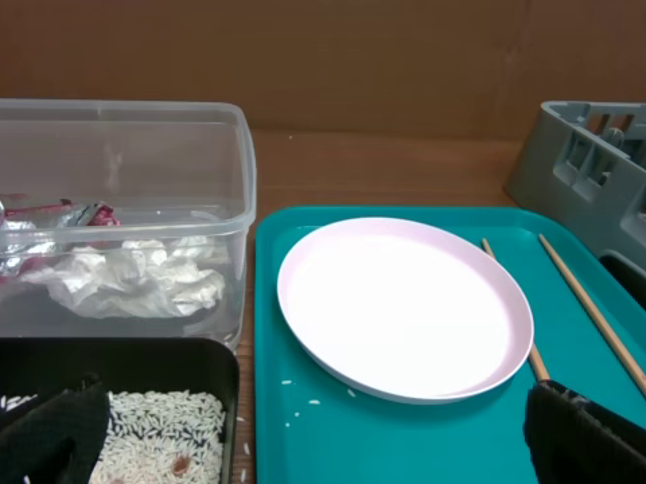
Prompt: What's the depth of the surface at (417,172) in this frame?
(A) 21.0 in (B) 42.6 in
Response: (A)

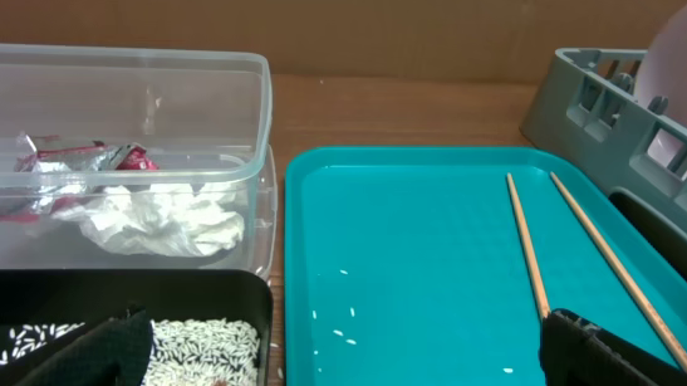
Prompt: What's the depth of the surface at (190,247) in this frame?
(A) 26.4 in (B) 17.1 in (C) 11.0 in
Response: (C)

